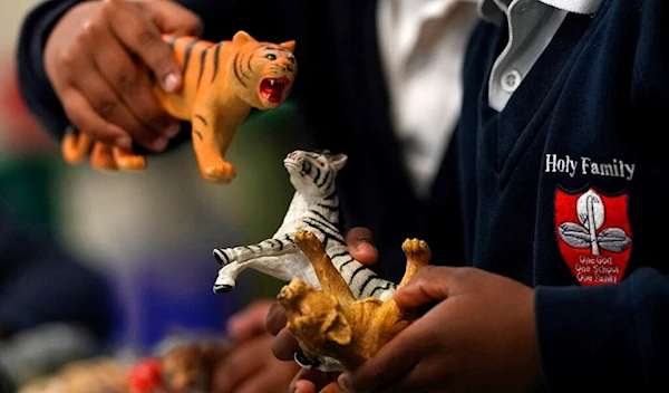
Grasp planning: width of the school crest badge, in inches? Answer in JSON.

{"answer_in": 2.1}

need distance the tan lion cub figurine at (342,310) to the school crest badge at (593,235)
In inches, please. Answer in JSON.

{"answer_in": 7.1}

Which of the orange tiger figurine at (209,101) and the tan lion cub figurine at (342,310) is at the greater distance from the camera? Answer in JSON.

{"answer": "orange tiger figurine"}

